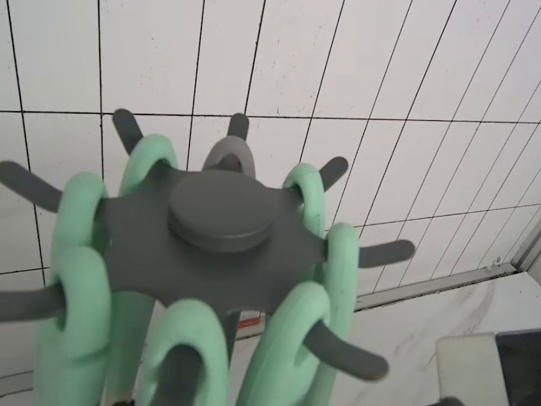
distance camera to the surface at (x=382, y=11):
15 in.
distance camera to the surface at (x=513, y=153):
24 in.
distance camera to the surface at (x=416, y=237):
25 in.
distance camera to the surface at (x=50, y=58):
13 in.
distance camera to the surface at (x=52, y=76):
13 in.
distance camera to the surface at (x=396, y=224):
24 in.
